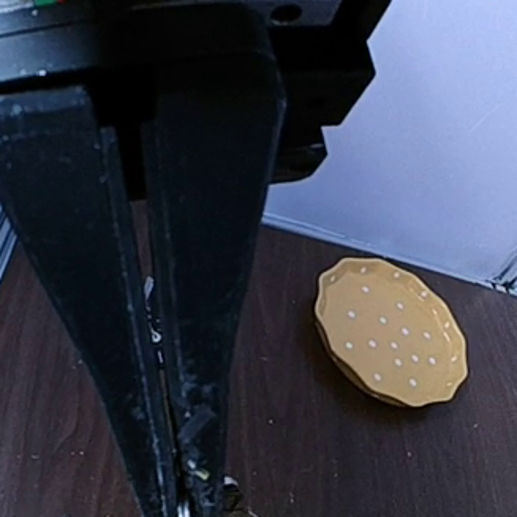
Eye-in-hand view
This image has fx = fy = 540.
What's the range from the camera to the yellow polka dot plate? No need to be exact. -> Approximately 22 inches.
